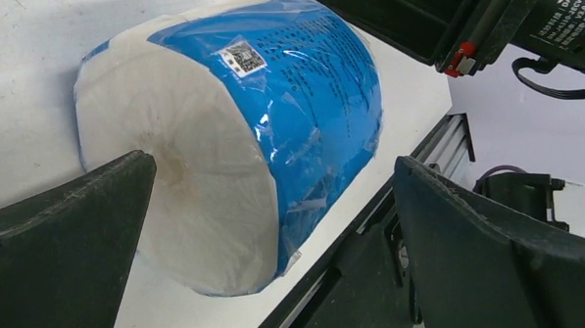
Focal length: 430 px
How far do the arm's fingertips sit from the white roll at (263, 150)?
1.8 centimetres.
